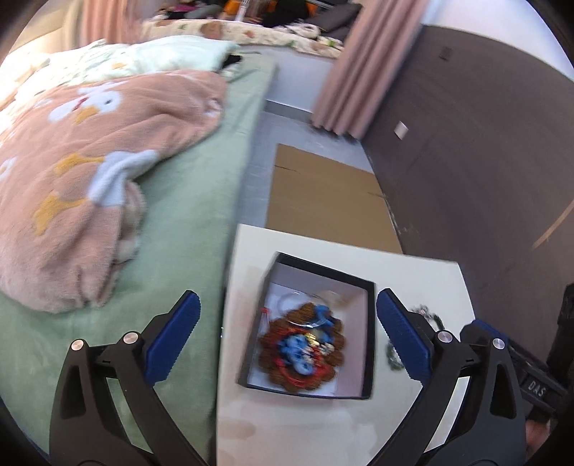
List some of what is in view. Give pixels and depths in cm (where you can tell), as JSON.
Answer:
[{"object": "dark wall", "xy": [484, 143]}, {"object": "white table", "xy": [323, 423]}, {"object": "black open box", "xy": [366, 341], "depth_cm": 17.7}]

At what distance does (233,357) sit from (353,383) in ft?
0.375

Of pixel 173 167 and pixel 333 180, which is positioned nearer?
pixel 173 167

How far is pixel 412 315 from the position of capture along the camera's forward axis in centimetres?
7.7

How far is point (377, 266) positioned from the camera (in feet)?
0.988

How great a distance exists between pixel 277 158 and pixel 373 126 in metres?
0.882

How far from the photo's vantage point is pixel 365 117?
4.630 feet

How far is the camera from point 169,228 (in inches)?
9.45

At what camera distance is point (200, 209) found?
0.272 metres

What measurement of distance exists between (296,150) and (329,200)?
42.4cm

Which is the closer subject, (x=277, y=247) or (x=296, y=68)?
(x=277, y=247)

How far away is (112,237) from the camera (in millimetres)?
173

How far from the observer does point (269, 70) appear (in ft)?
2.808

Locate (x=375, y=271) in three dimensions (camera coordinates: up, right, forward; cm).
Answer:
(-6.0, 12.6, 29.5)

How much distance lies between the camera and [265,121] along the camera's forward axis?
142.2cm

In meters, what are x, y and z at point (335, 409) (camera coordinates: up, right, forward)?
(-0.184, 0.050, 0.166)

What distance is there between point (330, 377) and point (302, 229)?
0.749 m

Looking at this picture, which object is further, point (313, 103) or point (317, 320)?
point (313, 103)
